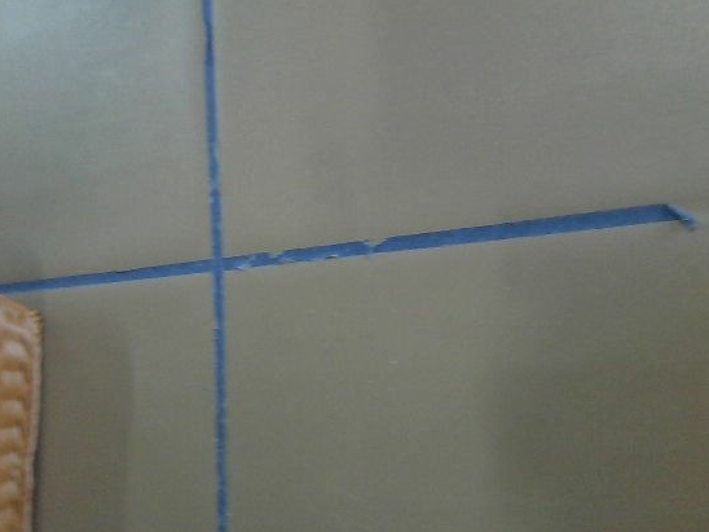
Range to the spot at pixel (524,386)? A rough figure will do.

Close to 36 cm.

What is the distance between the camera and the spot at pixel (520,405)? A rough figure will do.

It's about 36 cm away.

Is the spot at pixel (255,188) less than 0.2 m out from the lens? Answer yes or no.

No.

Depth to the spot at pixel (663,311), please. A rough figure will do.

Roughly 33 cm from the viewpoint.

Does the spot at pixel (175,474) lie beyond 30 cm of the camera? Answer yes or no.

Yes.

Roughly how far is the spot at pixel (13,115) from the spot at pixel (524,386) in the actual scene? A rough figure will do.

It comes to 53 cm.

